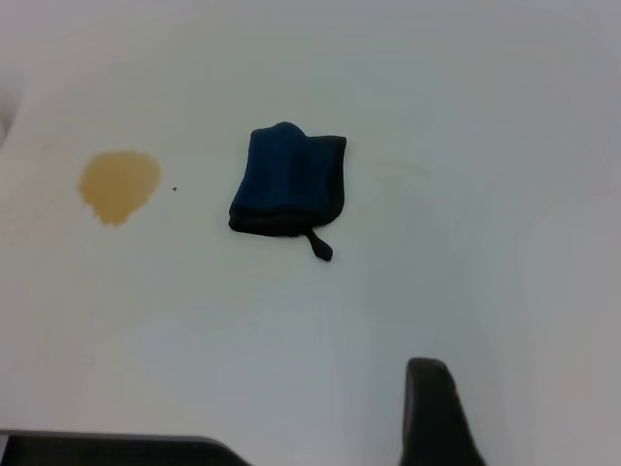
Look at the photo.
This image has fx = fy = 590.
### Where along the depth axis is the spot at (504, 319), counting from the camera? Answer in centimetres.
48.6 centimetres.

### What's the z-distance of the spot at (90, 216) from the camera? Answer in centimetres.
58.5 centimetres.

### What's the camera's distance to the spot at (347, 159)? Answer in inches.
23.4 inches.

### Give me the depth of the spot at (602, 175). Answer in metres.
0.556 metres.

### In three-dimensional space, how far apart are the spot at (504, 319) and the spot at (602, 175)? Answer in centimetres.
18.4 centimetres.

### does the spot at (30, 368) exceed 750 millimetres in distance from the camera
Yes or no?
No.

